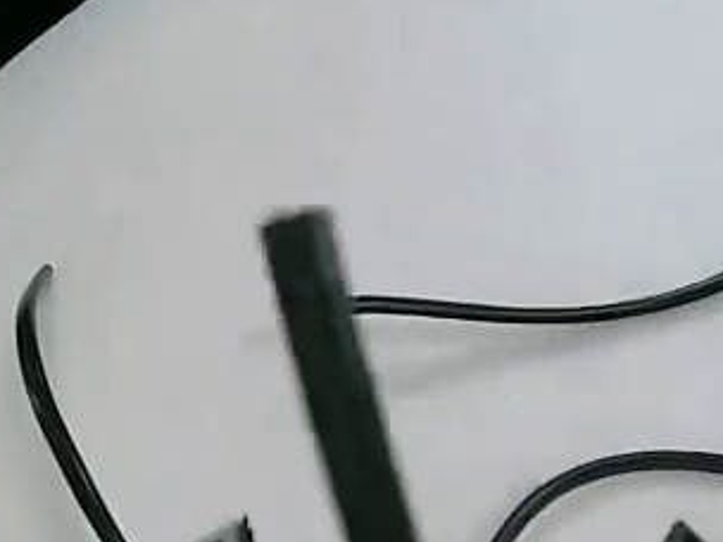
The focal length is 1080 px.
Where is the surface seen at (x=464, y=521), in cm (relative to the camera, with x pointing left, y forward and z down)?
(-2.1, 21.8, 5.1)

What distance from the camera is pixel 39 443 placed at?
0.813 ft

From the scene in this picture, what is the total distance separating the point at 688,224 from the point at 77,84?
16.0 centimetres

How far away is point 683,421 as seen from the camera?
0.705 ft

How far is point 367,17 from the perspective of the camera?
0.27m

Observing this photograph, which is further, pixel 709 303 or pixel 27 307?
pixel 27 307

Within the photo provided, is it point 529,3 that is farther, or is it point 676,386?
point 529,3

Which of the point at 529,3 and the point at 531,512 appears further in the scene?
the point at 529,3

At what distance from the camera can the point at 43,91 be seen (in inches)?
11.51

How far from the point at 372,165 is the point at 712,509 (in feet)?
0.35

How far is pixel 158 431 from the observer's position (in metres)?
0.24

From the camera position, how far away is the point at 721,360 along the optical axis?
0.712 ft

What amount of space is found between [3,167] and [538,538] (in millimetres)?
169

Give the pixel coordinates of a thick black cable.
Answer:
[348,429]

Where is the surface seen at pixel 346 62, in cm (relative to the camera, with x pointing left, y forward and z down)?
(0.4, 26.6, -5.0)

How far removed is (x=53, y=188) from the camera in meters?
0.28

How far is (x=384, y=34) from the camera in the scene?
267 millimetres

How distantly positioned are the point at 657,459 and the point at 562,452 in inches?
0.72
